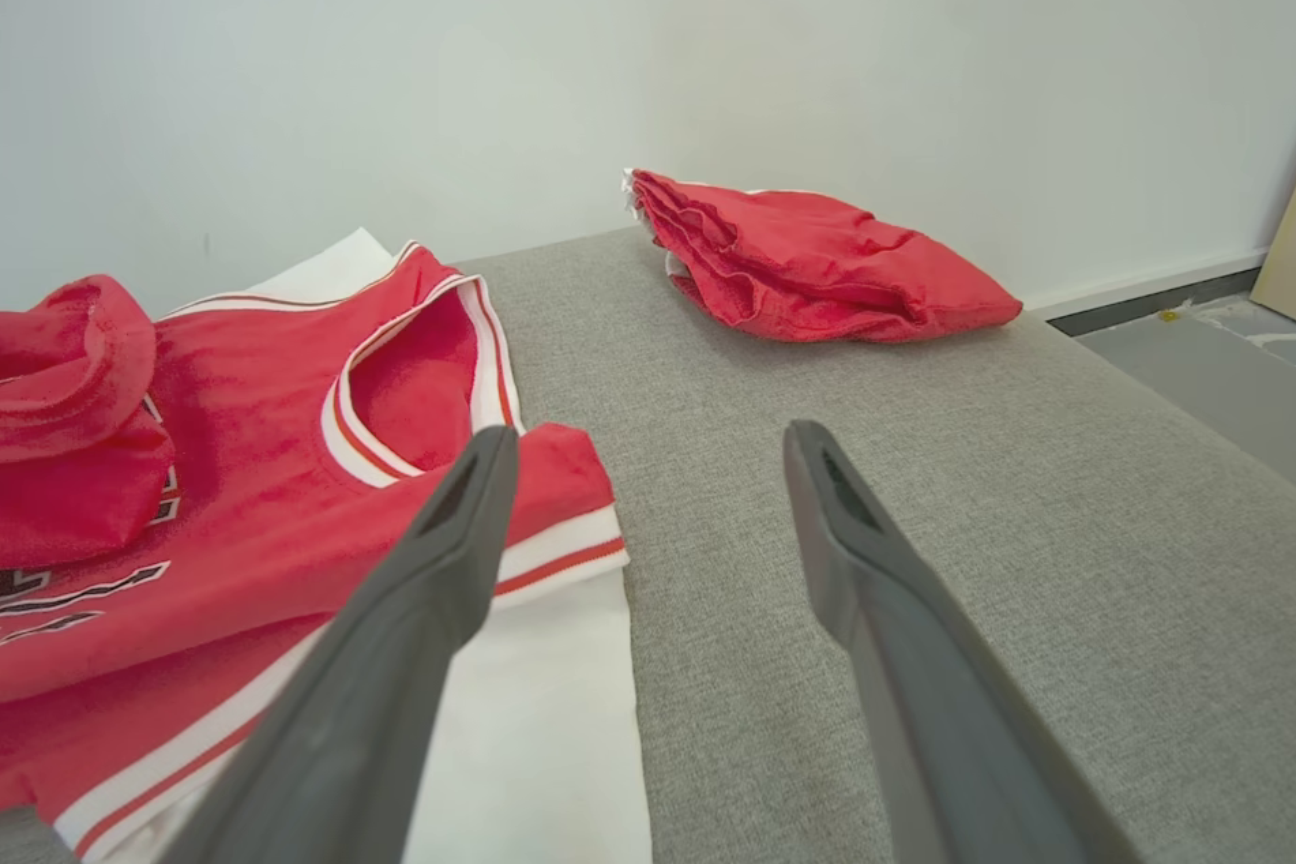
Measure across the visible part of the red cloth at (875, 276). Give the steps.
Physical size ~ 16.6 cm
Edges: (667, 249), (1009, 295)
Size in pixels = sqrt((1009 - 667)**2 + (295 - 249)**2) = 345 px
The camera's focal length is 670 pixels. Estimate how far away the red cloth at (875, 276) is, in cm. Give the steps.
Distance from the camera = focal length * physical size / size in pixels = 670 * 16.6 / 345 = 32.2 cm
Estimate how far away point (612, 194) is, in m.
0.628
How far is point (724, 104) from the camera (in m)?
0.617
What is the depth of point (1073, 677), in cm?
18.3
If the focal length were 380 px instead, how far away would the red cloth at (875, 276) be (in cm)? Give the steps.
Distance from the camera = focal length * physical size / size in pixels = 380 * 16.6 / 345 = 18.3 cm
